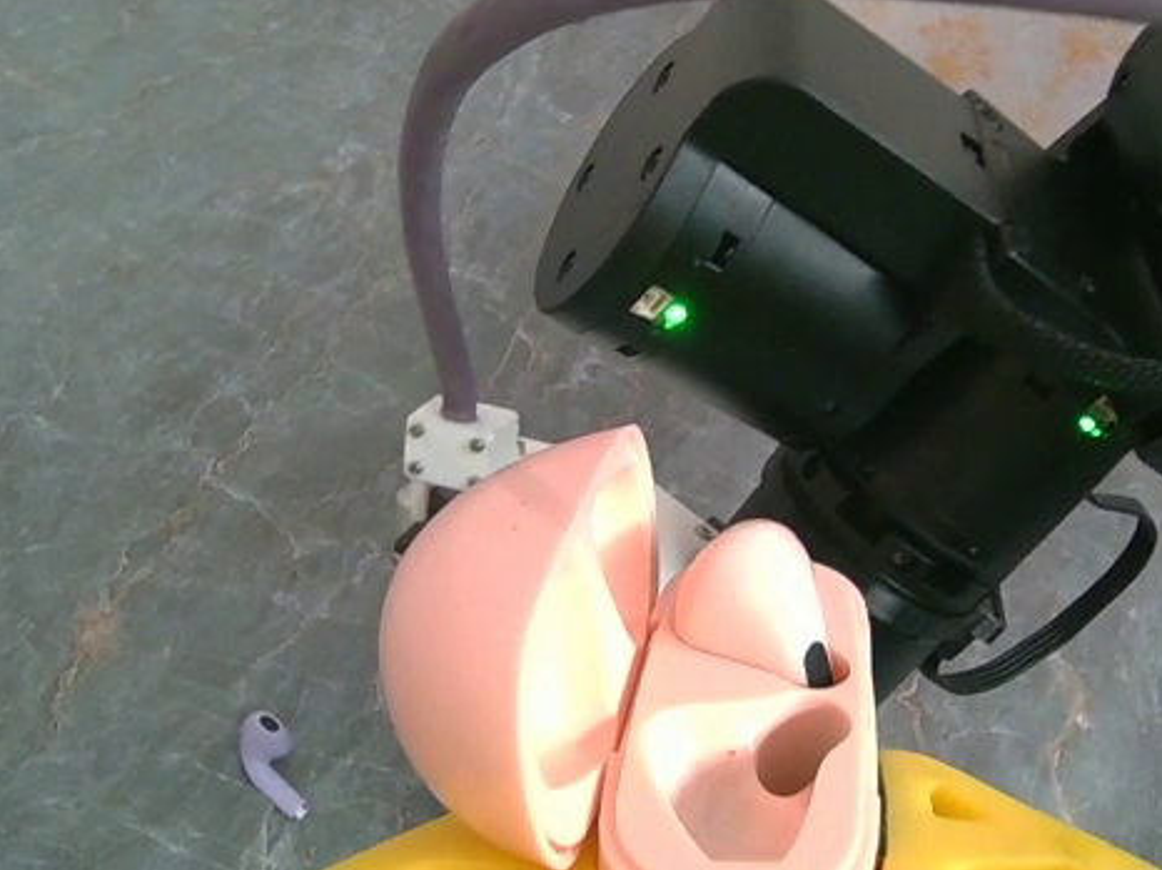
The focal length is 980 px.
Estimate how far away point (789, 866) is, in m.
0.066
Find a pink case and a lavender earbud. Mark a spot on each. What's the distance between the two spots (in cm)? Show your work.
Pink case: pixel (731, 781), depth: about 7.8 cm
Lavender earbud: pixel (268, 739), depth: about 28.0 cm
Gap in the image plane: about 14.3 cm
Depth gap = 28.0 - 7.8 = 20.2 cm
Total distance = sqrt(gap in the image plane^2 + depth gap^2) = sqrt(14.3^2 + 20.2^2) = 24.7 cm
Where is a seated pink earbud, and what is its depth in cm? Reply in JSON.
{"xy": [749, 594], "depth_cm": 8.6}
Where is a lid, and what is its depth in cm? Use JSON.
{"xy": [517, 611], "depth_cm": 6.6}
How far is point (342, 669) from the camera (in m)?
0.313
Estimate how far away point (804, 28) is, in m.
0.154
